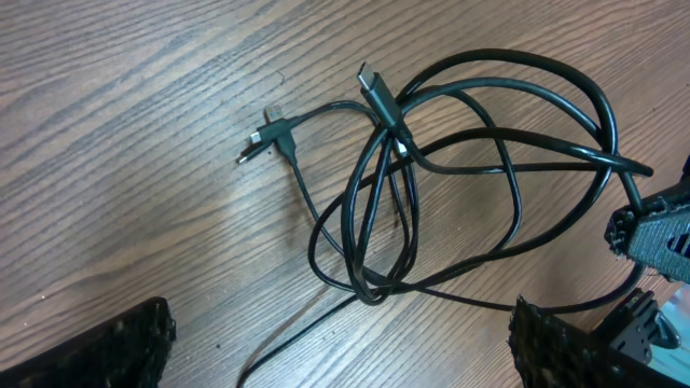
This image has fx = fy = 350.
sensor-to-spot at pixel column 31, row 156 distance (inches) = 9.0
distance the spot at pixel column 157, row 154 to the spot at pixel column 230, row 366 (inches) = 6.9
the spot at pixel column 568, row 316 or the spot at pixel column 157, row 154 nearer camera = spot at pixel column 157, row 154
depth reading for the spot at pixel column 216, row 307 (inches) = 10.9
the spot at pixel column 551, row 42 range from camera (inches) = 15.6
the spot at pixel column 210, row 244 distance from viewpoint (inches) = 10.7
